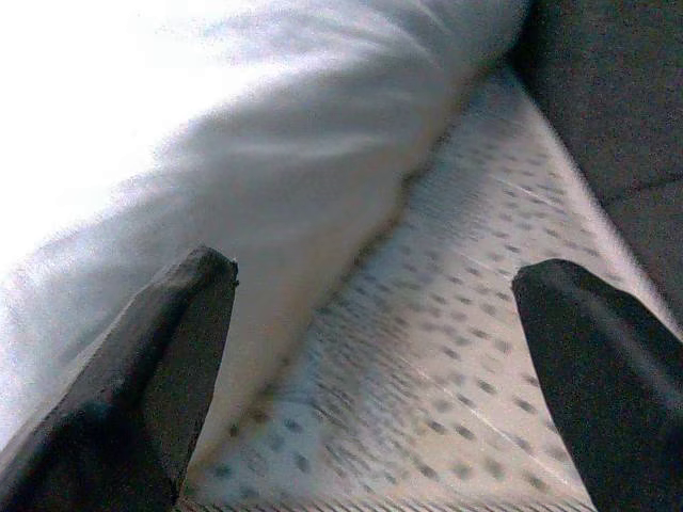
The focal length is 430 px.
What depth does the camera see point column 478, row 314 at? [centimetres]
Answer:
28.0 centimetres
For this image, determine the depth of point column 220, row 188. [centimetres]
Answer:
16.5 centimetres
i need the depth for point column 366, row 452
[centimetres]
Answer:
22.3 centimetres
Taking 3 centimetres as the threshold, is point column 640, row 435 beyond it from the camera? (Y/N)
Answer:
Y
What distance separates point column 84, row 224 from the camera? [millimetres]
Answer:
131 millimetres
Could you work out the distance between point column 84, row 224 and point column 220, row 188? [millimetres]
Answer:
49 millimetres
